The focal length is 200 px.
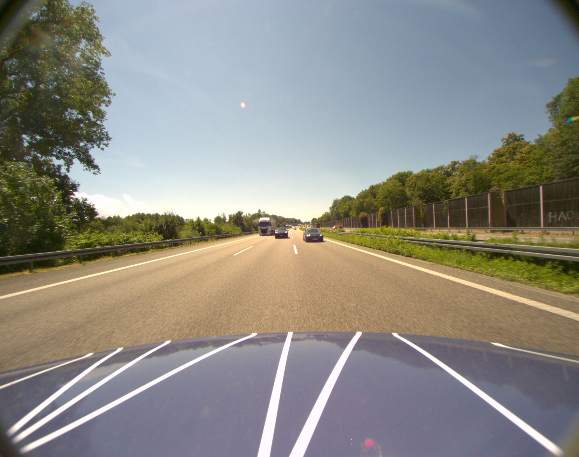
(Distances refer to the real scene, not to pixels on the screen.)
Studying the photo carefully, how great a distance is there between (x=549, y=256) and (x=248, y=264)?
9.63 metres

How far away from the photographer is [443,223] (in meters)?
36.0

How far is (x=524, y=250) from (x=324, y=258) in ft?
23.0

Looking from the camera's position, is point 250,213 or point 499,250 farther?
point 250,213

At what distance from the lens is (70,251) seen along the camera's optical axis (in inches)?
468

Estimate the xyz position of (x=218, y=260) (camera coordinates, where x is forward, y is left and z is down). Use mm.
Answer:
(10964, 3905, 1585)

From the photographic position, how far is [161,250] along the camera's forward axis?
17199 mm

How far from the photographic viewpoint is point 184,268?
8850mm

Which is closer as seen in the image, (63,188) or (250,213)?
(63,188)

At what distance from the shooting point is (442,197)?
58.3 m

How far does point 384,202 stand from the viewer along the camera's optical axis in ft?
188

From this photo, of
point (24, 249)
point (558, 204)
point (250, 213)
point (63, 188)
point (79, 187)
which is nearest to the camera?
point (24, 249)

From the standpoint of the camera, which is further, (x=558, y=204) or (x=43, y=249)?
(x=558, y=204)

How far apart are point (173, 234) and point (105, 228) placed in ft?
19.2

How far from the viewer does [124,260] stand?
11842 mm

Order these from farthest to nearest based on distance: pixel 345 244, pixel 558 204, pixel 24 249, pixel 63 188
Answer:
1. pixel 63 188
2. pixel 558 204
3. pixel 345 244
4. pixel 24 249

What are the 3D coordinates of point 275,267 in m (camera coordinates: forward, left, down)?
(8.51, 0.64, 1.56)

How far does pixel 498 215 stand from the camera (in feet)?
87.9

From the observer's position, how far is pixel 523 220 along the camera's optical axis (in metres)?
24.0

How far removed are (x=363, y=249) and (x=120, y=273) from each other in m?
13.3

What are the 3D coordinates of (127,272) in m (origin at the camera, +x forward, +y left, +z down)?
(8.47, 6.81, 1.73)

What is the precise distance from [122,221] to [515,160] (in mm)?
60762

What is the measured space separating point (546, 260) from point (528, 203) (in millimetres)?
27617
